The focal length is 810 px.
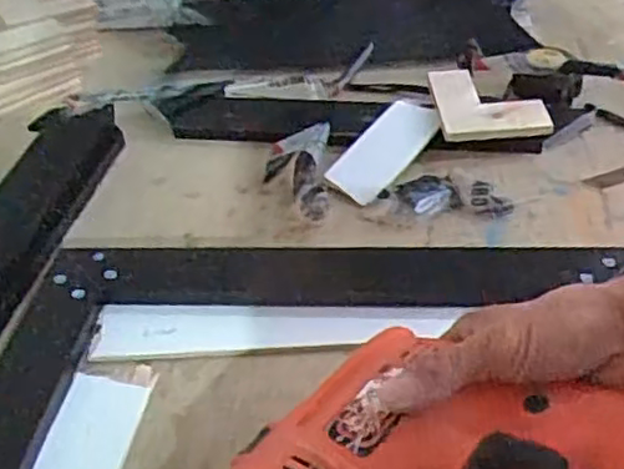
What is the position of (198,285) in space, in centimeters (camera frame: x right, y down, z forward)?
(-7.8, 3.5, 56.1)

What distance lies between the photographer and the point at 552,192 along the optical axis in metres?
0.63

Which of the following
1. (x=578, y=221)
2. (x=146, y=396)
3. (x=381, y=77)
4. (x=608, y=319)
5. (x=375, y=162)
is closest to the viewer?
(x=608, y=319)

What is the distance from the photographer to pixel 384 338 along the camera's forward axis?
17.43 inches

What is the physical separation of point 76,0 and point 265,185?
0.33 meters

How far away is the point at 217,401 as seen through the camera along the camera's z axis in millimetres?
497

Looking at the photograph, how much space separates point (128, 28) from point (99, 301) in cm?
46.0

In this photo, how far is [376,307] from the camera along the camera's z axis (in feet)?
1.77

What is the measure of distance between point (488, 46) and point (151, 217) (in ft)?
1.33

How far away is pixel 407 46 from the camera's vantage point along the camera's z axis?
0.85m

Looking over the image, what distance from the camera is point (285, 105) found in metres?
0.75

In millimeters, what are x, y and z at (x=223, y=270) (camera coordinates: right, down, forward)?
(-62, 25, 566)

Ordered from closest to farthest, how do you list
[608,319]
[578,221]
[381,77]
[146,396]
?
[608,319] → [146,396] → [578,221] → [381,77]

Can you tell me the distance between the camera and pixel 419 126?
0.69m

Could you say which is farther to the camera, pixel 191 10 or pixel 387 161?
pixel 191 10

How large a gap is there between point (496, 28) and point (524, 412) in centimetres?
53.9

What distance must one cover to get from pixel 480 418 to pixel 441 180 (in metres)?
0.30

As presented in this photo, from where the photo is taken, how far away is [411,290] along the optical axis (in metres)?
0.55

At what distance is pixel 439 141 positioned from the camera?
69.1 cm

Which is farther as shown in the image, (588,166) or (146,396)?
(588,166)

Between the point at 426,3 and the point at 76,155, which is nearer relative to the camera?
the point at 76,155

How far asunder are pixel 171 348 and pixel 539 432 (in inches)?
9.84

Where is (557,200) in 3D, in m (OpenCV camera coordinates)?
(0.191, -0.027, 0.623)
